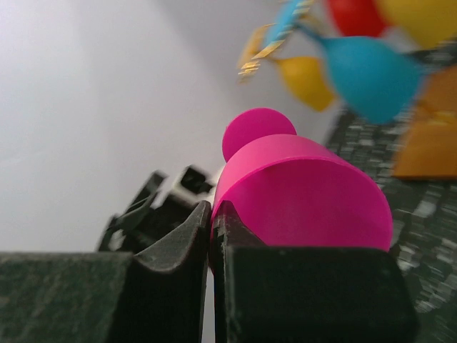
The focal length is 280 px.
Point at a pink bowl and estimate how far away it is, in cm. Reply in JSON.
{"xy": [298, 196], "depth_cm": 17.8}
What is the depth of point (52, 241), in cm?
61.6
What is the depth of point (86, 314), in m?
0.029
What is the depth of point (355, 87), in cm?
31.1
